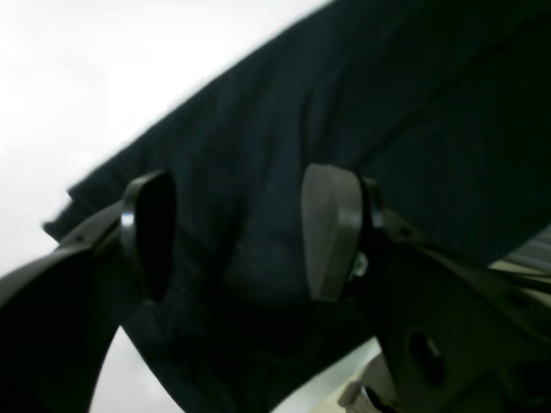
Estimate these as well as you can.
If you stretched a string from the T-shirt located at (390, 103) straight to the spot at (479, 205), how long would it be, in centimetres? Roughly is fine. The distance separating the T-shirt located at (390, 103) and the spot at (479, 205) is roughly 10 centimetres.
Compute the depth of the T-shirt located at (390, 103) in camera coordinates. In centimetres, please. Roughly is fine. Measured from the camera, the T-shirt located at (390, 103) is 23 centimetres away.
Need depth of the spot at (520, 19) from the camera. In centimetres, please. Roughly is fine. The z-distance from the camera to the spot at (520, 19) is 24 centimetres.
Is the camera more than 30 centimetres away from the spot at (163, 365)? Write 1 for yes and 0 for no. 0
